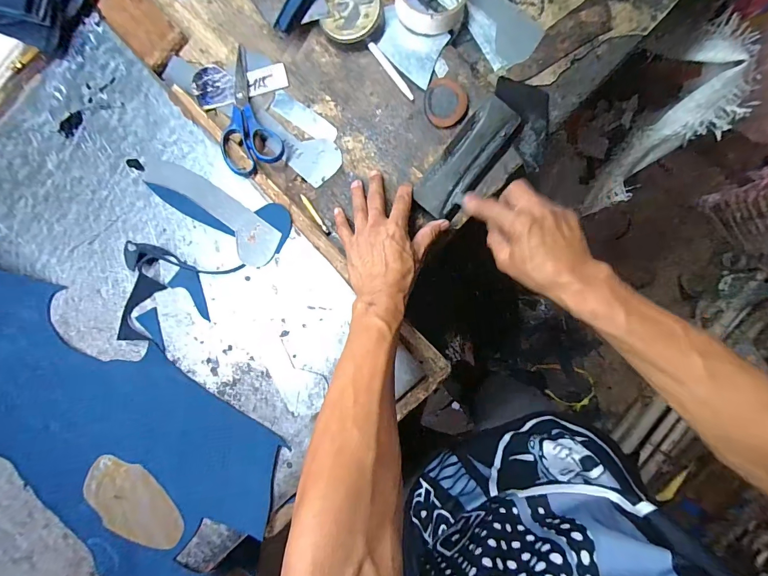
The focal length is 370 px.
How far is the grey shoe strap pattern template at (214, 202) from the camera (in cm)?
46.3
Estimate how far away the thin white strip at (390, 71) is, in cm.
45.5
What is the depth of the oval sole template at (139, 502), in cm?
47.8
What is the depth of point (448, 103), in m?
0.439
